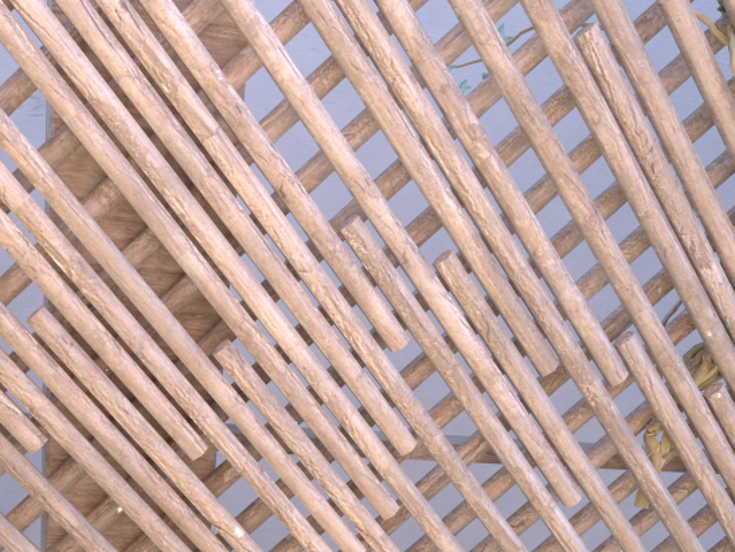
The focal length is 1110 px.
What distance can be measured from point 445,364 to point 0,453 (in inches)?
25.1

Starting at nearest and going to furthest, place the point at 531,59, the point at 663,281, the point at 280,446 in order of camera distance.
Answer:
1. the point at 280,446
2. the point at 531,59
3. the point at 663,281

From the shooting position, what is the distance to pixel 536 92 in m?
3.19

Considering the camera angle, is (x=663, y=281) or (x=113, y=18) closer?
(x=113, y=18)

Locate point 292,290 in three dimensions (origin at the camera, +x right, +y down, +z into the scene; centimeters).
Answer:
(-10, 2, 157)

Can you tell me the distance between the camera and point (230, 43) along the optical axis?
1.61 m

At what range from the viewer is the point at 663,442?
1823 millimetres

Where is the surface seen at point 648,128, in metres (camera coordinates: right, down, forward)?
(0.38, -0.18, 1.71)

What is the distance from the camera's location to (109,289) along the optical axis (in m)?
1.51

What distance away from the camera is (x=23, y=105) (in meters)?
2.93

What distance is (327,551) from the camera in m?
1.63

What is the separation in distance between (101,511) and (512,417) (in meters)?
0.63

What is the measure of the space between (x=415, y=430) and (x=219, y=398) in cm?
30

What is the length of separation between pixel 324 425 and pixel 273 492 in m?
0.12

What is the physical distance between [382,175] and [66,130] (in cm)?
43

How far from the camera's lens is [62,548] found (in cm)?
157

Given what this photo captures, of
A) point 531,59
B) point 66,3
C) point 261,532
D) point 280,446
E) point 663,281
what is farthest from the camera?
point 261,532

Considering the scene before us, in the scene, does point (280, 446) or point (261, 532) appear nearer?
point (280, 446)

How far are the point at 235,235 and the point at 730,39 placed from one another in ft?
2.40

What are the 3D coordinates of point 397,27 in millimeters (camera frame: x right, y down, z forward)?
(34, -291, 1588)

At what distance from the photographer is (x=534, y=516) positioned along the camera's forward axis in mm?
1797

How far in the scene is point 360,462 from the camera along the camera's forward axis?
5.37 ft

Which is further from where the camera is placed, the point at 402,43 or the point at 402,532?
the point at 402,532
